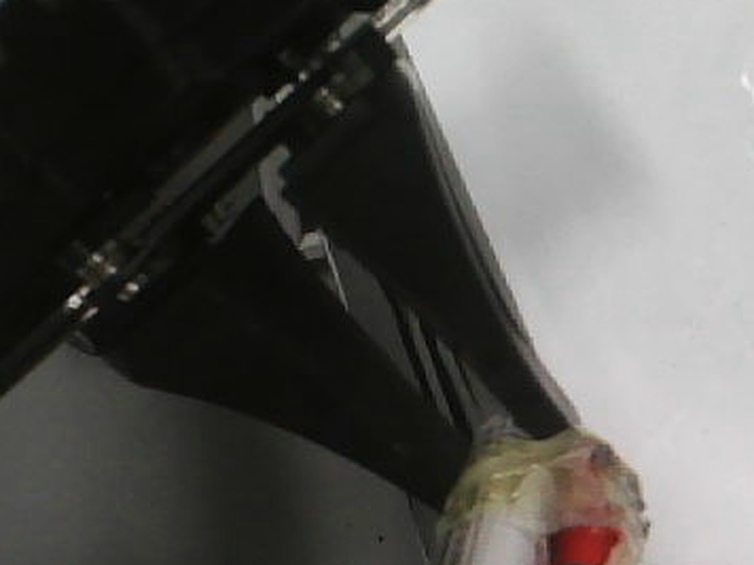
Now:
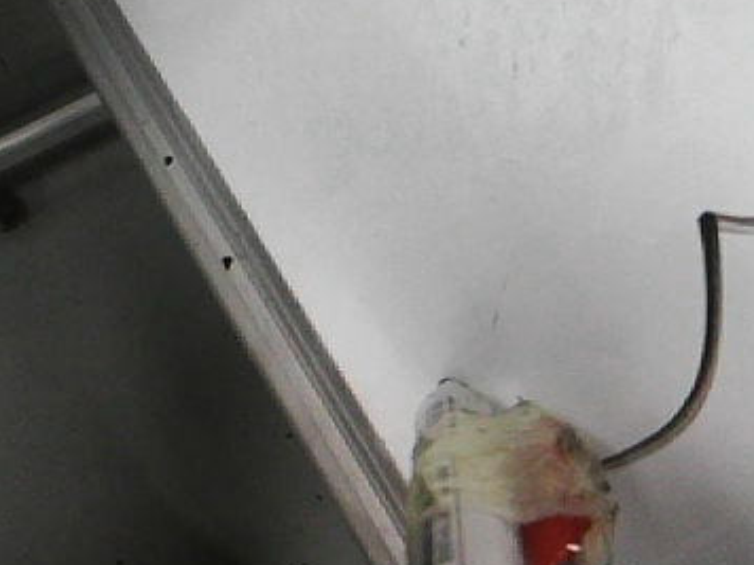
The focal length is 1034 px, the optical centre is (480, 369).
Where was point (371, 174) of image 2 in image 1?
[714, 375]
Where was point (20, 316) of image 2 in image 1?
[81, 436]
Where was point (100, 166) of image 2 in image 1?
hidden
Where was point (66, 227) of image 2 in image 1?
hidden
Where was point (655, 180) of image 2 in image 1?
out of view
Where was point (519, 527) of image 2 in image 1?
moved
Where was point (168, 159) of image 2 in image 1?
hidden
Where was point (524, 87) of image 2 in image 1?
out of view
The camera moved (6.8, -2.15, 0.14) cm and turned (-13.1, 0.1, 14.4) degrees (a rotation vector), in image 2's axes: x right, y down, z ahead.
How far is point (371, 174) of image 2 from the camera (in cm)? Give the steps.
Same point in image 1: (714, 375)
Lens distortion: small
With the camera's turn undone = (714, 375) rotated by (13.1, -0.1, -14.4) degrees = (683, 76)
Shift in x = 683 - 371 = 312 px
Pixels from centre = 683 - 480 = 203 px
Depth = (focal length * move right - pixels from centre * move ahead) / shift = (1034 * 6.8 - 203 * 0.14) / 312 = (7031.2 - 28.42) / 312 = 7002.78 / 312 = 22.4 cm
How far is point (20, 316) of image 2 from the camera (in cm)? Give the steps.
Same point in image 1: (81, 436)
Lens distortion: small
With the camera's turn undone = (81, 436) rotated by (13.1, -0.1, -14.4) degrees = (78, 299)
Shift in x = 78 - 20 = 58 px
Pixels from centre = 78 - 480 = -402 px
Depth = (focal length * move right - pixels from centre * move ahead) / shift = (1034 * 6.8 - (-402) * 0.14) / 58 = (7031.2 - (-56.28)) / 58 = 7087.48 / 58 = 122.2 cm
